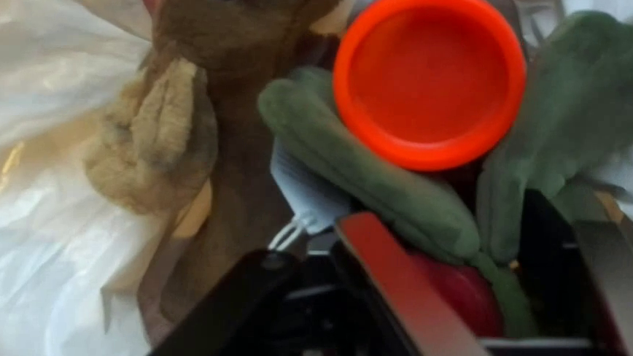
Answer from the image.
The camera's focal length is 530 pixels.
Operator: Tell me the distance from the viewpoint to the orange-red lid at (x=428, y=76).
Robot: Around 13.6 cm
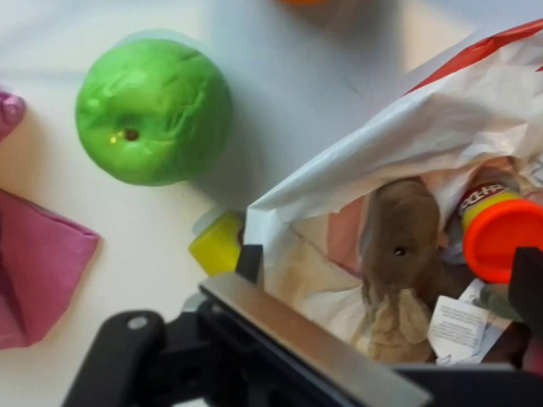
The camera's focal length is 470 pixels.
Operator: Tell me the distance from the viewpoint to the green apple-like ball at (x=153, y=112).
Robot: Around 22.4 cm
